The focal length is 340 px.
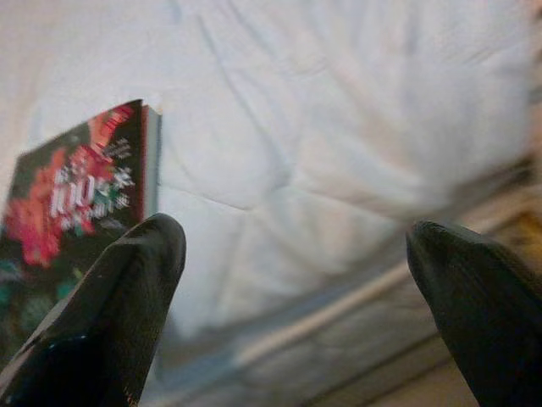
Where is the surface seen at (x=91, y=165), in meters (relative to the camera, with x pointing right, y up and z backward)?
(-0.145, 0.028, -0.273)

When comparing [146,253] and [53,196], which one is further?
[53,196]

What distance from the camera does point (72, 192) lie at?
0.881ft

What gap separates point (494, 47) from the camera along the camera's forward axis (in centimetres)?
20.7

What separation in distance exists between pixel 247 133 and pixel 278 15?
131 mm

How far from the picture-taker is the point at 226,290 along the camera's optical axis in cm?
21.8

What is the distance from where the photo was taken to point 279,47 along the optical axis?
0.28 meters

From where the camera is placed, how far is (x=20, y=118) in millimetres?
384

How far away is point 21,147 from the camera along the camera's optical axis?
1.133ft

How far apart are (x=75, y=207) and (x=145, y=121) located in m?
0.09

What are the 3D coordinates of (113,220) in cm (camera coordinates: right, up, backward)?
(-11.2, -1.4, -24.1)

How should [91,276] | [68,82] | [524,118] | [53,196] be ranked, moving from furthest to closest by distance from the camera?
[68,82] > [53,196] > [524,118] > [91,276]

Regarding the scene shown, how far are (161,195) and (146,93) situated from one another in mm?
124

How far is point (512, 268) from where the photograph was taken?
0.07 metres

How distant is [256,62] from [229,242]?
0.15 m

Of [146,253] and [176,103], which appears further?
[176,103]

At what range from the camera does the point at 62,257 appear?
0.24 m
